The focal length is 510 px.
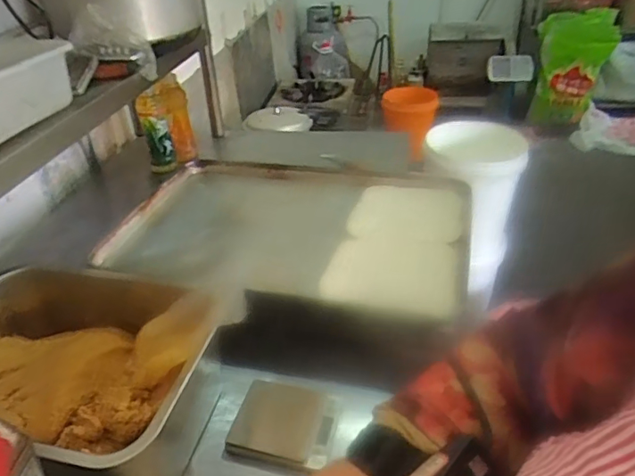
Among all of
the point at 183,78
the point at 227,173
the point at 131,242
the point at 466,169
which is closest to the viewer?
the point at 131,242

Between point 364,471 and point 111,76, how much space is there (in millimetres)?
853

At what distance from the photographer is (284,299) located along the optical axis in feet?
2.46

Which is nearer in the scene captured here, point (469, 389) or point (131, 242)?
point (469, 389)

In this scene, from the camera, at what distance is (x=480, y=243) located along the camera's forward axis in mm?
1726

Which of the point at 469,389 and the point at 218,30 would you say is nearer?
the point at 469,389

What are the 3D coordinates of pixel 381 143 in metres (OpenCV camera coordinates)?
(0.182, -0.269, 1.475)

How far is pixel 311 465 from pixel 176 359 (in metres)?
0.20

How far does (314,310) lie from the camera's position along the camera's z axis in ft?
2.52

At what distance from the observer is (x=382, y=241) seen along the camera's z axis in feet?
2.82

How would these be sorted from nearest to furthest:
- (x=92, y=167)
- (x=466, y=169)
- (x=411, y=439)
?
(x=411, y=439), (x=92, y=167), (x=466, y=169)

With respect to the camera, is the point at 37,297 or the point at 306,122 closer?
the point at 37,297

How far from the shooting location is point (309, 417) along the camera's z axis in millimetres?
638

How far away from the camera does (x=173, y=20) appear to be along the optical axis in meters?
1.03

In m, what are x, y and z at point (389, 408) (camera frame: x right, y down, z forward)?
(0.050, 0.120, 0.363)

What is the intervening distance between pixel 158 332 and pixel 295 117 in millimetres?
1707

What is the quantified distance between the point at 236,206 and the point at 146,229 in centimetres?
18.1

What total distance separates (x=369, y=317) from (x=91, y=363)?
0.39m

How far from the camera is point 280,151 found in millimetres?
1433

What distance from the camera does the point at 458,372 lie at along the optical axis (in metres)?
0.37

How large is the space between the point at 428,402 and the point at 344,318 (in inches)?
16.63

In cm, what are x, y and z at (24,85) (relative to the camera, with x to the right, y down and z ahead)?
(-40.5, -21.1, 69.3)

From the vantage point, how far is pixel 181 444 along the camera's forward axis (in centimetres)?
62.0
